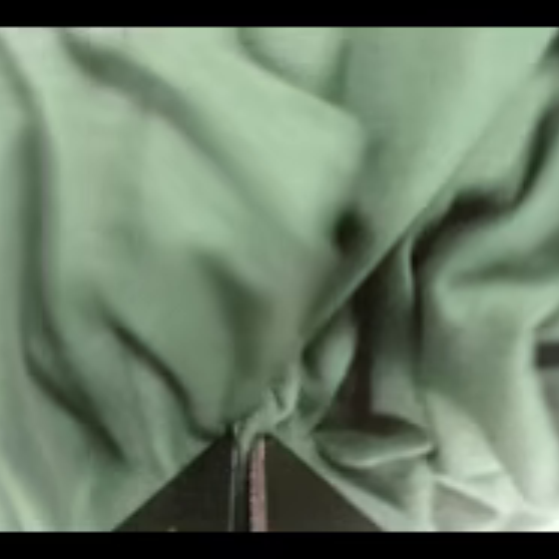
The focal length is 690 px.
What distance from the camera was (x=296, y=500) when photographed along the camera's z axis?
0.469ft

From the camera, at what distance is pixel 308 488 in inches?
5.87

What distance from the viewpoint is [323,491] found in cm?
14.8

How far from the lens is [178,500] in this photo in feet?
0.46

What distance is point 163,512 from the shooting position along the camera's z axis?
5.27 inches
